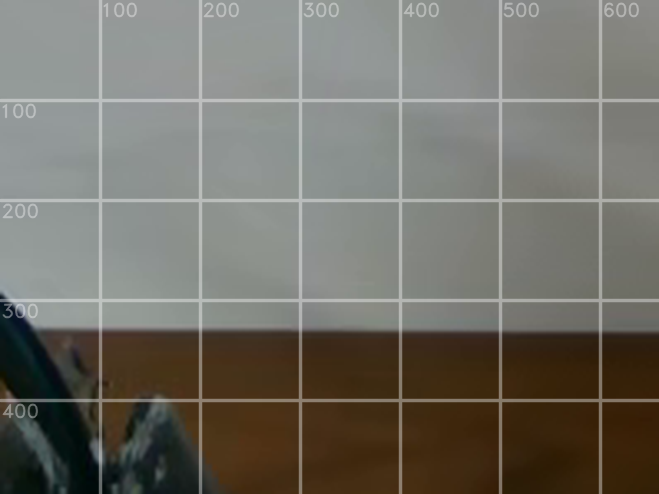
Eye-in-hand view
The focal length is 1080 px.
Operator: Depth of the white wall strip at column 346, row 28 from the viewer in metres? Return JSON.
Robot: {"answer_m": 0.45}
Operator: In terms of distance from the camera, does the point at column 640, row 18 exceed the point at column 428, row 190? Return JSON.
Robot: {"answer": false}
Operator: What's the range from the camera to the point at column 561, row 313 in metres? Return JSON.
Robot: {"answer_m": 0.59}
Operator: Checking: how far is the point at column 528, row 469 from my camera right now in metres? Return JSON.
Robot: {"answer_m": 0.56}
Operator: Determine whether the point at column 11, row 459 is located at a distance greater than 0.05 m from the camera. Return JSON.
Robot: {"answer": true}
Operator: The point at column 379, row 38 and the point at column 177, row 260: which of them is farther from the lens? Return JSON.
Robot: {"answer": "point at column 177, row 260"}
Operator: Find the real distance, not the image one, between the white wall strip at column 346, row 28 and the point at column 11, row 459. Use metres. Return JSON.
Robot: {"answer_m": 0.38}
